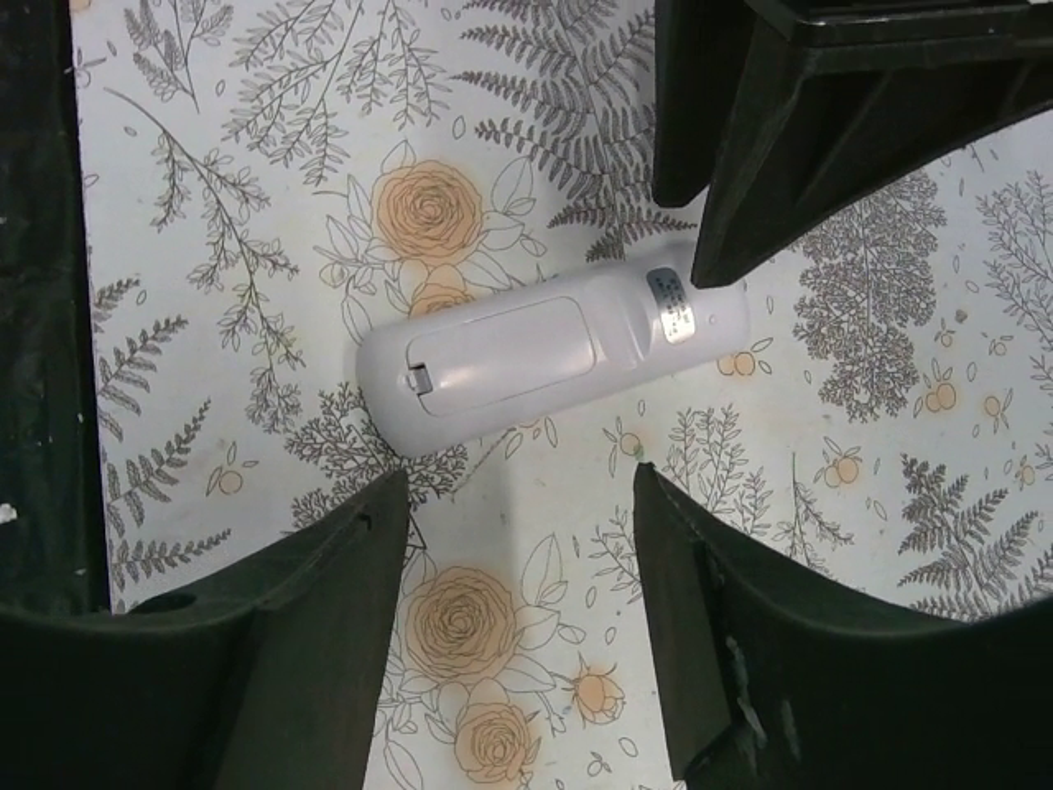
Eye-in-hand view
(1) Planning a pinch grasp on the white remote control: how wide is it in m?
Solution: About 0.043 metres.
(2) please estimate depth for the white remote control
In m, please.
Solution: 0.211 metres from the camera.
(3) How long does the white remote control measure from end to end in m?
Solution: My estimate is 0.140 metres.
